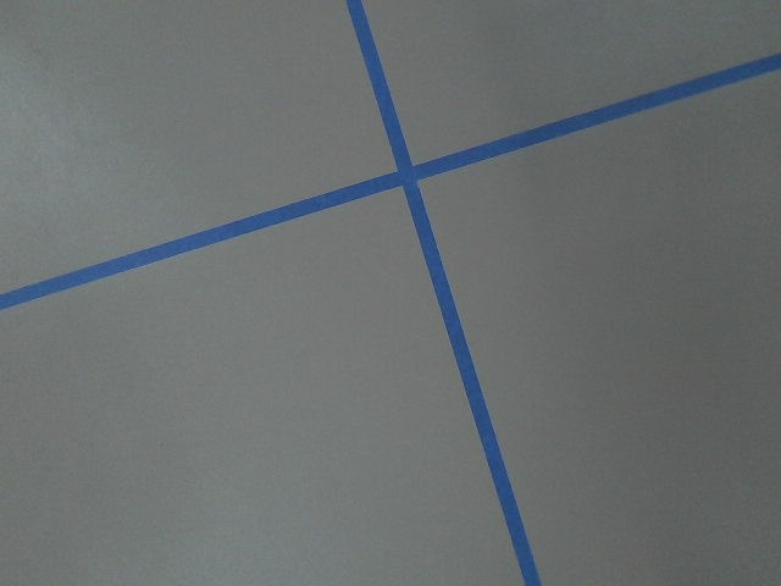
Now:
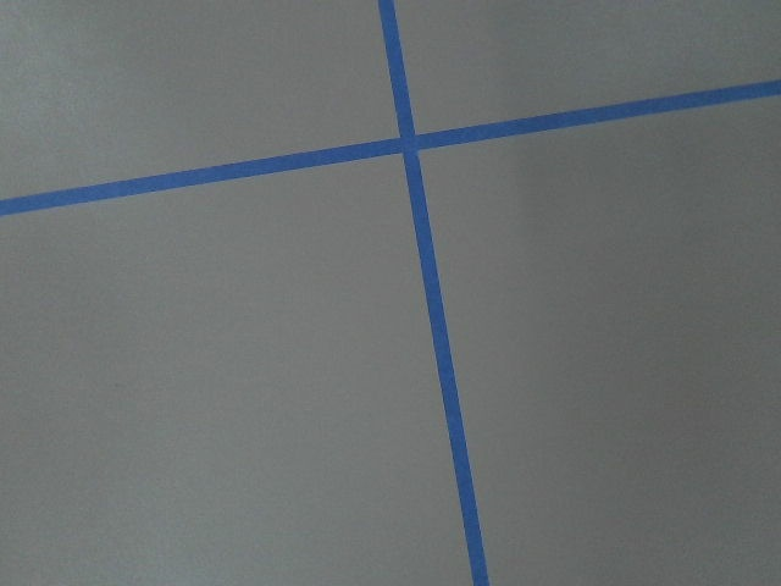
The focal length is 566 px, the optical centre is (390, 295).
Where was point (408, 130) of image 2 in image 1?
[404, 162]
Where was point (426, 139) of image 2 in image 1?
[424, 169]
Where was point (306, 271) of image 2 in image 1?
[325, 312]
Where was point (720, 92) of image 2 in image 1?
[712, 77]
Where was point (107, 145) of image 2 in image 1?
[124, 219]
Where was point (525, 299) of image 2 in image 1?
[542, 311]
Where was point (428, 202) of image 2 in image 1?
[434, 229]
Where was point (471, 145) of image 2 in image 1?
[469, 168]
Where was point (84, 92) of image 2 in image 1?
[96, 172]
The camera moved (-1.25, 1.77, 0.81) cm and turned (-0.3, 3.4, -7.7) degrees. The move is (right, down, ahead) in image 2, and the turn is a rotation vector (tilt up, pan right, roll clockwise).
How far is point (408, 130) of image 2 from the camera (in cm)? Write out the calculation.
In image 1: (404, 162)
Lens distortion: small
With the camera's turn undone = (404, 162) rotated by (0.3, -3.4, 7.7) degrees = (388, 160)
Shift in y = 160 - 130 = 30 px
Pixels from centre = 160 - 295 = -135 px
Depth = (focal length * move down - pixels from centre * move ahead) / shift = (566 * 1.77 - (-135) * 0.81) / 30 = (1001.82 - (-109.35)) / 30 = 1111.17 / 30 = 37.0 cm
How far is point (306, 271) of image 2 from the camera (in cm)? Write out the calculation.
In image 1: (325, 312)
Lens distortion: small
With the camera's turn undone = (325, 312) rotated by (0.3, -3.4, 7.7) degrees = (289, 298)
Shift in y = 298 - 271 = 27 px
Pixels from centre = 298 - 295 = 3 px
Depth = (focal length * move down - pixels from centre * move ahead) / shift = (566 * 1.77 - 3 * 0.81) / 27 = (1001.82 - 2.43) / 27 = 999.39 / 27 = 37.0 cm
